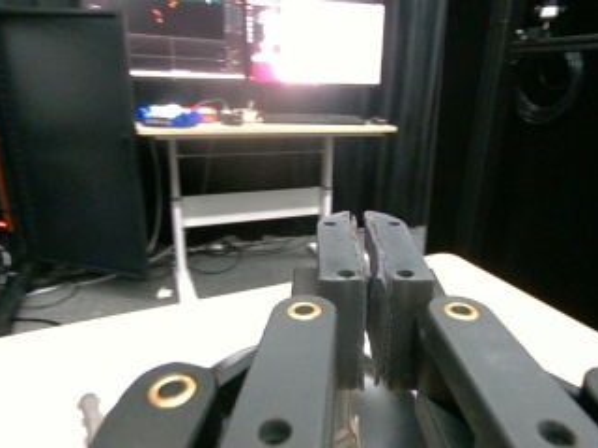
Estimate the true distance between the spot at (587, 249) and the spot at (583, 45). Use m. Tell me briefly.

0.60 m or so.

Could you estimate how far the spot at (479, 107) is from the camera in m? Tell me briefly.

It's about 1.39 m away.

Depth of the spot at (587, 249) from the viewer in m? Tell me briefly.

About 1.22 m.

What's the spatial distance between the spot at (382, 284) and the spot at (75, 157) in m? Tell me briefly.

approx 1.73 m

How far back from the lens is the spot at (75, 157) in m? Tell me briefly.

Looks like 1.56 m.

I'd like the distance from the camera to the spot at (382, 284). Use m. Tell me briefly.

I'd say 0.08 m.

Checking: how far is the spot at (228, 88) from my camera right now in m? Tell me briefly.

Approximately 1.85 m.

